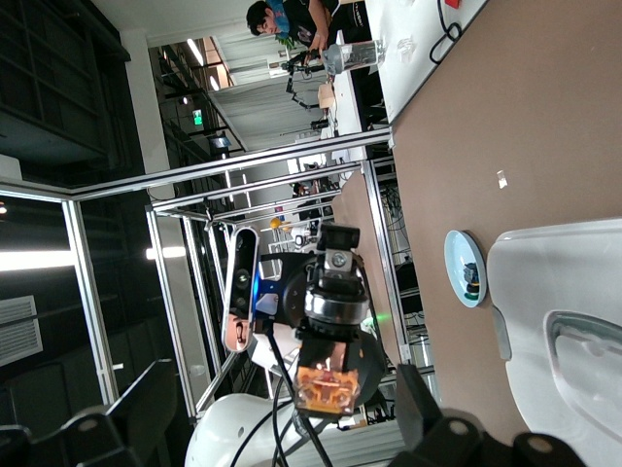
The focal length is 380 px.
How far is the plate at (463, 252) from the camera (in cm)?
87.5
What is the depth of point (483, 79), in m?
0.66
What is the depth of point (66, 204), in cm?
129.7
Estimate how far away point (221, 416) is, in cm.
60.7
